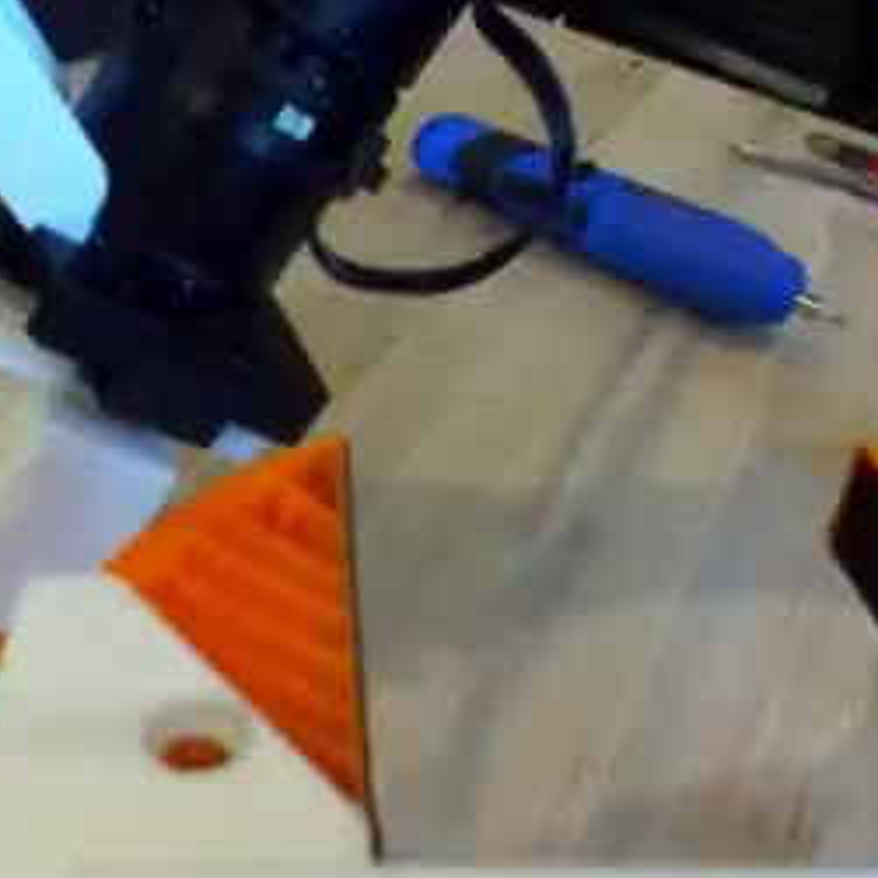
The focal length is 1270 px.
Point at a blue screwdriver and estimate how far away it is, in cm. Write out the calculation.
Pixel: (701, 260)
Edge pixels: (425, 127), (825, 320)
Size in the image = √((825 − 425)² + (320 − 127)²) = 444 px
Actual size ≈ 22.4 cm
Distance = focal length × actual size ÷ size in the image = 1270 × 22.4 ÷ 444 = 64.1 cm
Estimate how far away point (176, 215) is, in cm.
25.8
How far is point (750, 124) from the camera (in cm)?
85.6
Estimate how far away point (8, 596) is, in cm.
26.9
